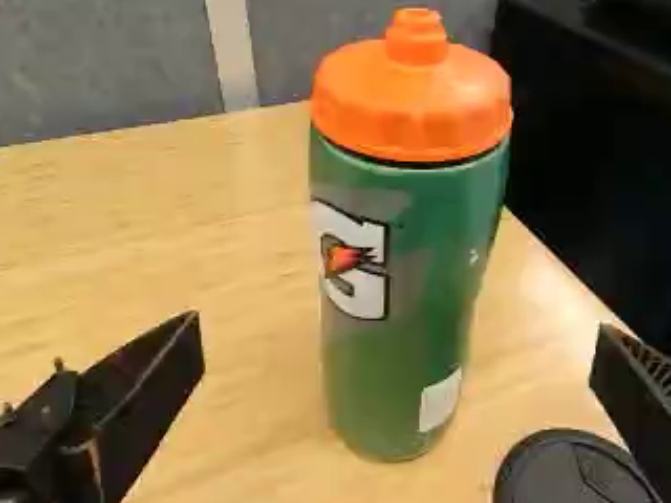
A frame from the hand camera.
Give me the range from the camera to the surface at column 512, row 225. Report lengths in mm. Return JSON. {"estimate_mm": 410}
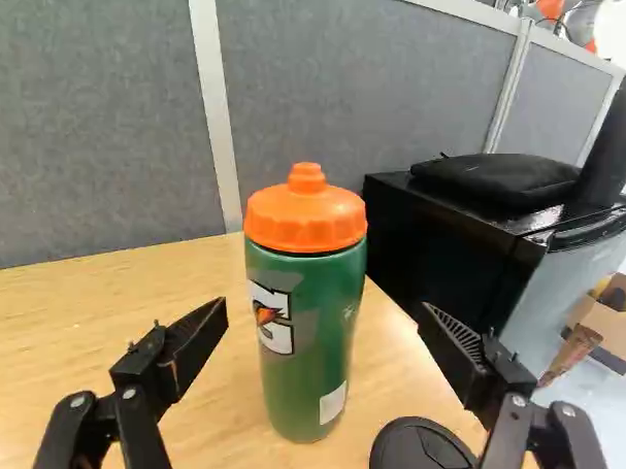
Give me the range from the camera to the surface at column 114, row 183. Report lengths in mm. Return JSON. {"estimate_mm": 450}
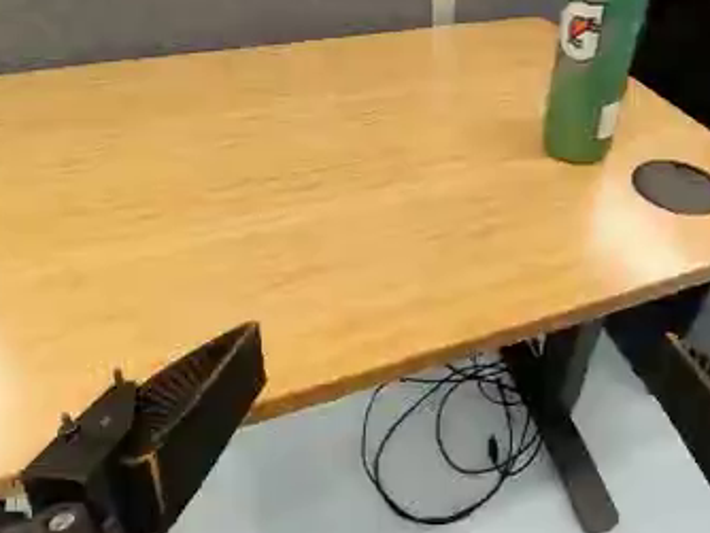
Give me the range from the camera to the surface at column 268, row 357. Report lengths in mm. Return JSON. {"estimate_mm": 365}
